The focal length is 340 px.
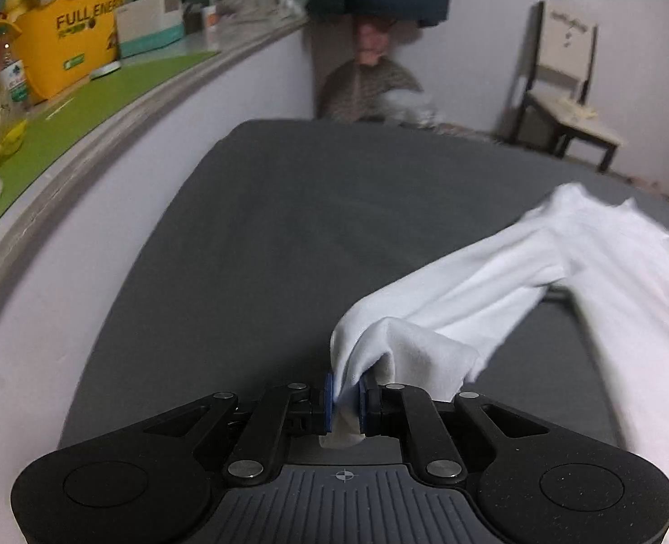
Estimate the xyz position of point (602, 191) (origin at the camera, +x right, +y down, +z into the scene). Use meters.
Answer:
(0.520, -0.162, 0.477)

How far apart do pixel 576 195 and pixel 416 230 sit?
33.7 centimetres

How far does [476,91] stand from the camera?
1.37m

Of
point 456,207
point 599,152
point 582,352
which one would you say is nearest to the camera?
point 582,352

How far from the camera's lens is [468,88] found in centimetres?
137.2

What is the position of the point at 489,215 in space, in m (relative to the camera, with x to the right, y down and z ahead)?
(0.195, -0.072, 0.382)

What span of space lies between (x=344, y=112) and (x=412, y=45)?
0.48 metres

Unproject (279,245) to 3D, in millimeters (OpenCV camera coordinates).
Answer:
(-56, -27, 330)

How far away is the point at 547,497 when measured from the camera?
42 millimetres

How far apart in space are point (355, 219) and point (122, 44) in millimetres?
784

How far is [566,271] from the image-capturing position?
0.32 meters

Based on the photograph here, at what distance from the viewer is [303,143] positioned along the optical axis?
48.4 centimetres

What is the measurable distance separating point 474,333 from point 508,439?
0.21m

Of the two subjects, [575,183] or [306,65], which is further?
[306,65]

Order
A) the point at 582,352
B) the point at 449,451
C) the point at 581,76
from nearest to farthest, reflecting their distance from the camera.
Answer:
the point at 449,451, the point at 582,352, the point at 581,76

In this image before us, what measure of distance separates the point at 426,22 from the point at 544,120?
26.62 inches

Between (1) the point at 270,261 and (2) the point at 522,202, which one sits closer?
(1) the point at 270,261

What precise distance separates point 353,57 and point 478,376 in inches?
56.88

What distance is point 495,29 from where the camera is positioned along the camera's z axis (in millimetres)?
1115

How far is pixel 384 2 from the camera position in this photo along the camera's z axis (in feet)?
2.86

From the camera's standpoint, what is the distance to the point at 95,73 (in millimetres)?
425

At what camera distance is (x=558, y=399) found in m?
0.22

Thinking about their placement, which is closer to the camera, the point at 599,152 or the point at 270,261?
the point at 270,261
